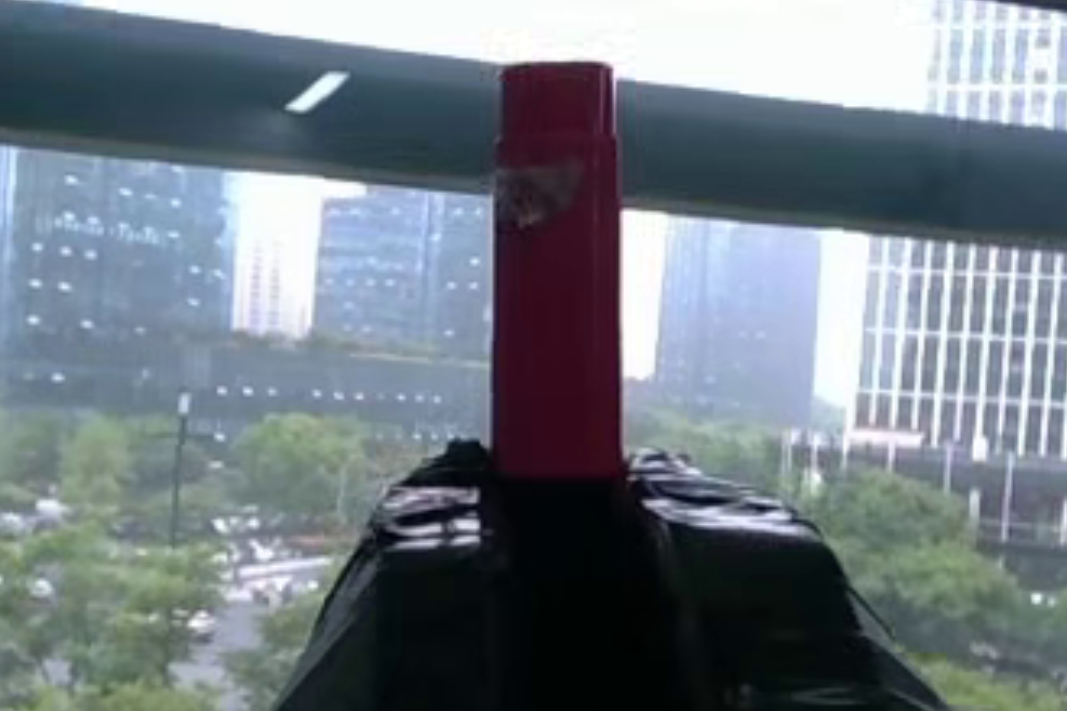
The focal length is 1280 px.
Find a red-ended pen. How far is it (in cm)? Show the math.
Pixel: (552, 267)
Edges: (556, 63), (556, 478)
Size in pixels = 478 − 63 = 415 px
Real size ≈ 3.0 cm
Distance from the camera = focal length × real size ÷ size in pixels = 1280 × 3.0 ÷ 415 = 9.3 cm
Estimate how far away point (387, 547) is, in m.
0.077
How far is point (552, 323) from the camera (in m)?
0.091
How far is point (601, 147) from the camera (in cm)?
9.1
